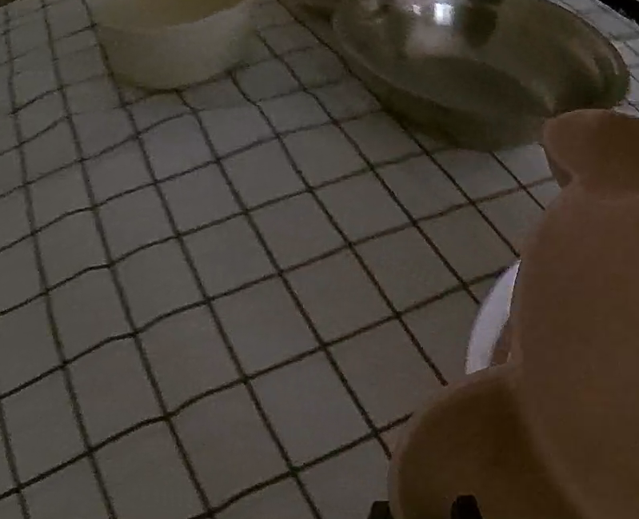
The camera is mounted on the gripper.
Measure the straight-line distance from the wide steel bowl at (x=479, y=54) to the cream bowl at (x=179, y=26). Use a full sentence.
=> The distance separating the wide steel bowl at (x=479, y=54) and the cream bowl at (x=179, y=26) is roughly 212 millimetres.
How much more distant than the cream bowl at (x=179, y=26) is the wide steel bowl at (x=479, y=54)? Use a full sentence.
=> The difference in camera distance, the wide steel bowl at (x=479, y=54) minus the cream bowl at (x=179, y=26), is 70 millimetres.
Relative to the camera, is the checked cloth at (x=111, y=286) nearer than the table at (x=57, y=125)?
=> yes
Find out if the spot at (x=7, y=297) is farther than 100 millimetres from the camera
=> yes
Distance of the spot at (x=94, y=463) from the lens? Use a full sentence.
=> The spot at (x=94, y=463) is at a depth of 227 millimetres.
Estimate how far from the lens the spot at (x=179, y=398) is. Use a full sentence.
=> Seen from the camera, the spot at (x=179, y=398) lies at a depth of 247 millimetres.
